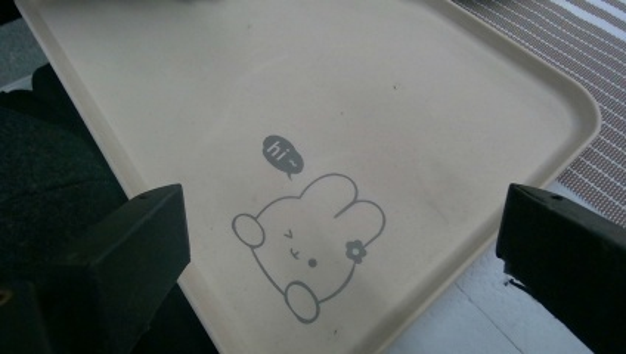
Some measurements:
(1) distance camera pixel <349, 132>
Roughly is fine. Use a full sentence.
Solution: The camera sees pixel <349, 132> at a depth of 21 centimetres.
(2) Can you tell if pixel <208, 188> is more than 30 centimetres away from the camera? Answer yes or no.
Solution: No.
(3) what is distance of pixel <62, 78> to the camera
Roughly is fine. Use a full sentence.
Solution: The camera's distance to pixel <62, 78> comes out to 21 centimetres.
